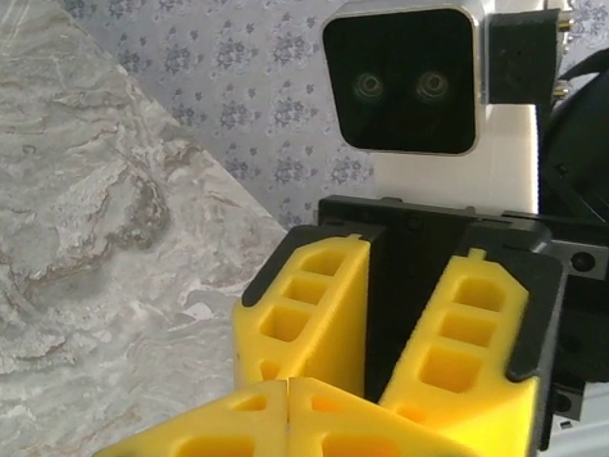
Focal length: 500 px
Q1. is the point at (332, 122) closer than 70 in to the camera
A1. Yep.

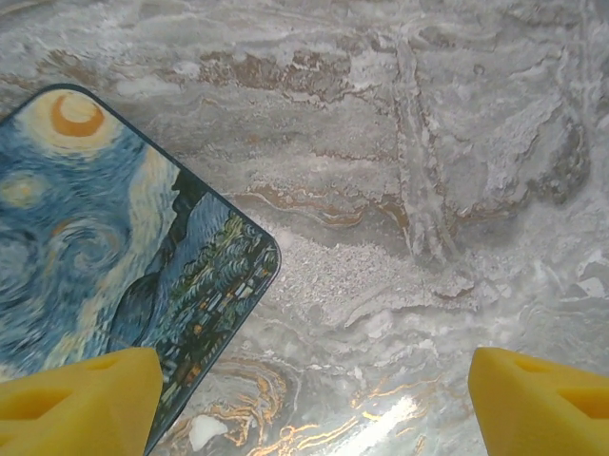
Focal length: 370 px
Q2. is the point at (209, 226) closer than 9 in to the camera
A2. Yep.

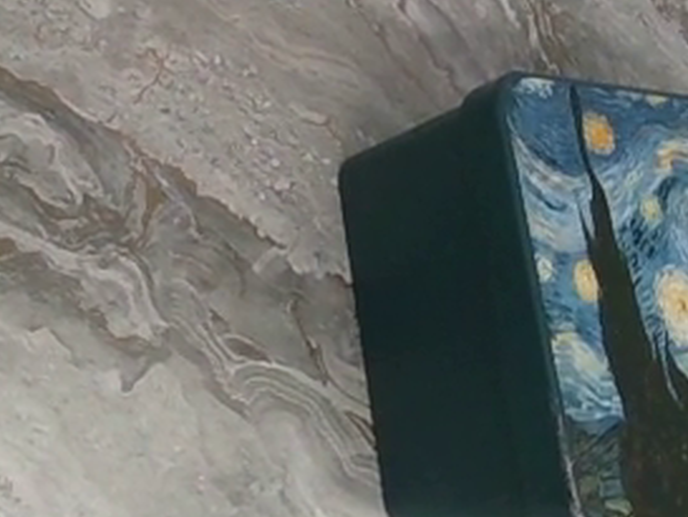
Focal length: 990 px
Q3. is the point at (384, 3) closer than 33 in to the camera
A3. Yep.

